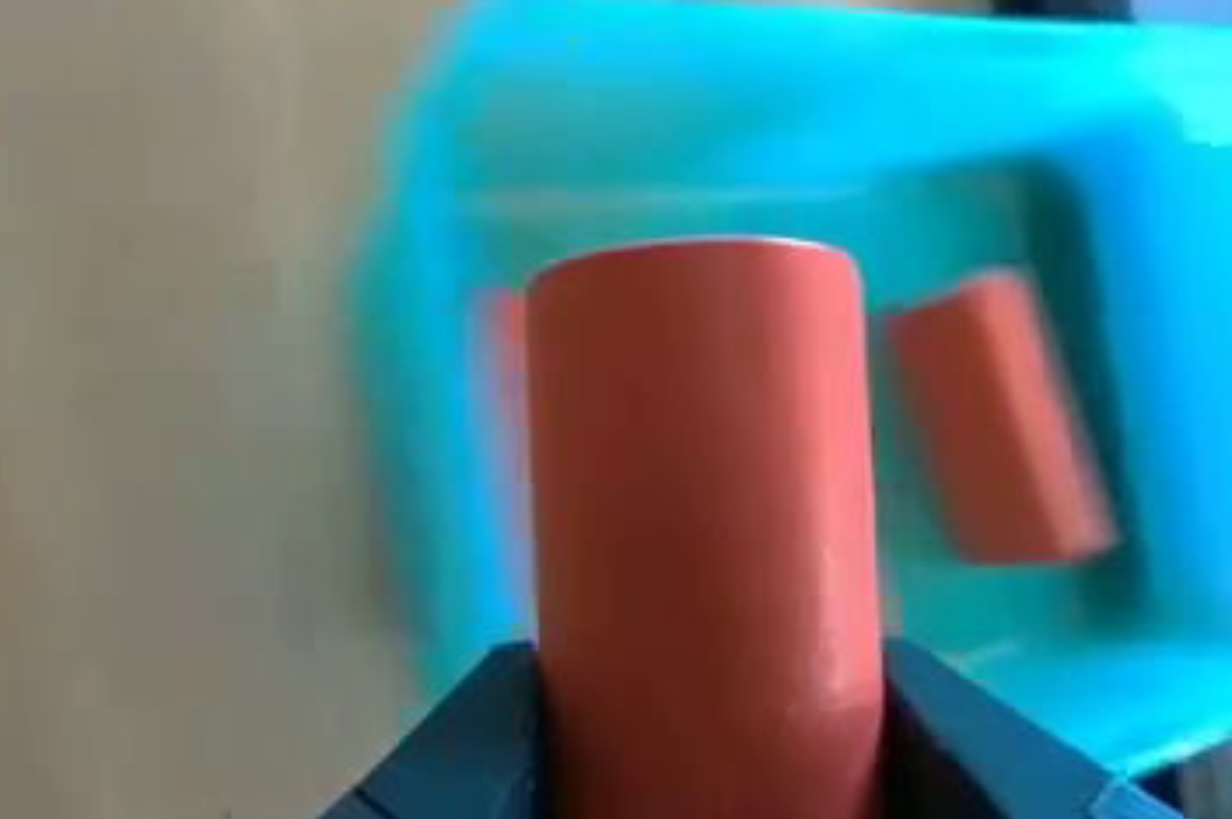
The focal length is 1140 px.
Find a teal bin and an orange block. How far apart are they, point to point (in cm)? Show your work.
Teal bin: pixel (953, 145), depth ≈ 25.4 cm
Orange block: pixel (981, 372), depth ≈ 23.8 cm
Gap across the image ≈ 5.3 cm
Depth gap = 25.4 - 23.8 = 1.6 cm
Distance = sqrt(gap across the image^2 + depth gap^2) = sqrt(5.3^2 + 1.6^2) = 5.5 cm
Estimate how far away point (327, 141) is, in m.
0.201
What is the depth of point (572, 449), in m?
0.089
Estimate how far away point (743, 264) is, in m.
0.086
